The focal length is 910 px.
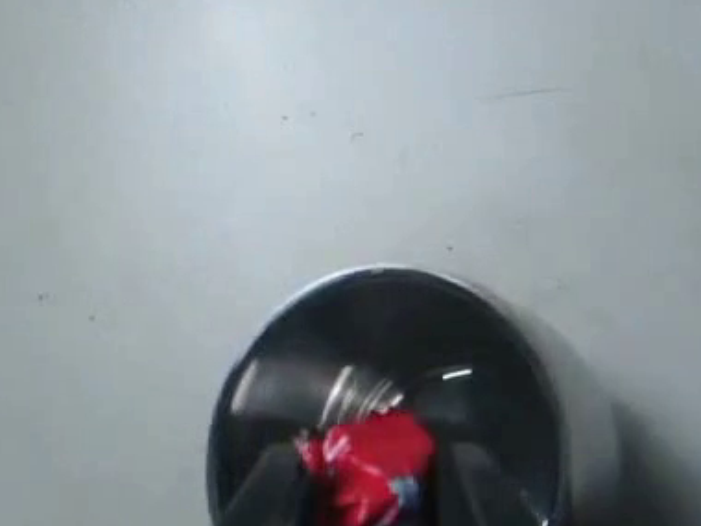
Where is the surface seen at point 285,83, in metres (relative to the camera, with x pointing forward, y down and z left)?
(0.273, -0.054, 0.020)

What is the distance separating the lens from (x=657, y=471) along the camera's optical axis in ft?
0.68

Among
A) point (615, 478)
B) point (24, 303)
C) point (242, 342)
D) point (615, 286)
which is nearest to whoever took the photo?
point (615, 478)

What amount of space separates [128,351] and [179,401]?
24 millimetres

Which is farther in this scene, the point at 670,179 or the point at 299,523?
the point at 670,179

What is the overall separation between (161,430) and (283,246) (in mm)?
63

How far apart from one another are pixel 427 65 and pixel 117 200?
0.10 meters

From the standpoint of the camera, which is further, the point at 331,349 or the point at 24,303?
the point at 24,303

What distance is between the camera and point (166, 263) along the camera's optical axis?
274 millimetres

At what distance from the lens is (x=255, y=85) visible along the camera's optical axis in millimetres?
277

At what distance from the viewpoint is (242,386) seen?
169 millimetres

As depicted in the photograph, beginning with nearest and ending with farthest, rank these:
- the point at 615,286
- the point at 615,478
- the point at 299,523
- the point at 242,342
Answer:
1. the point at 299,523
2. the point at 615,478
3. the point at 615,286
4. the point at 242,342

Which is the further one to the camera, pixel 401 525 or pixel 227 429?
pixel 227 429

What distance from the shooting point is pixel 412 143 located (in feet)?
0.83

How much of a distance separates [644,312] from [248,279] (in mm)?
110

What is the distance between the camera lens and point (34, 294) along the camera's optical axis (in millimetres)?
289

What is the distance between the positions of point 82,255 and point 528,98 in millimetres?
144

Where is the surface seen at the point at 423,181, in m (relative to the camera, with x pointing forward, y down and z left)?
(0.248, -0.022, -0.020)

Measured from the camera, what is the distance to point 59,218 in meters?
0.29

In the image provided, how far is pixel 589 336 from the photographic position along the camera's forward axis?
0.22 m

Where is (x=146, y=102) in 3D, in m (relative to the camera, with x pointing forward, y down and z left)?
(0.292, -0.051, 0.065)

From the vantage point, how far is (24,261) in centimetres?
29.4

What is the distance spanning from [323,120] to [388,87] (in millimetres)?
21
